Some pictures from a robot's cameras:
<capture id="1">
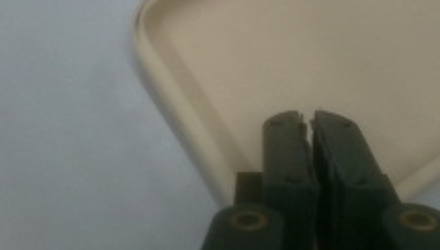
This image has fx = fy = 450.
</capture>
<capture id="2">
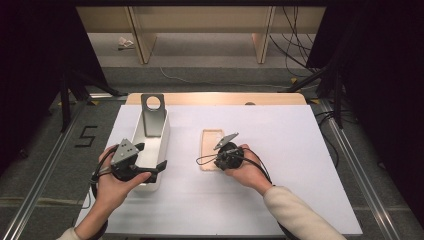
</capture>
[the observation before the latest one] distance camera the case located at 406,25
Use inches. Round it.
It's roughly 5 in from the lens.

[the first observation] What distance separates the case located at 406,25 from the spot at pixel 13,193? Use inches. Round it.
roughly 5 in

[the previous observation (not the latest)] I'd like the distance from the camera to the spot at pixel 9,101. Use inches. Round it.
About 5 in from the camera.

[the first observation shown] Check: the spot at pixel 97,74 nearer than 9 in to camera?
yes

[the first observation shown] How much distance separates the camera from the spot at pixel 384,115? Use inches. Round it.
Maybe 5 in.

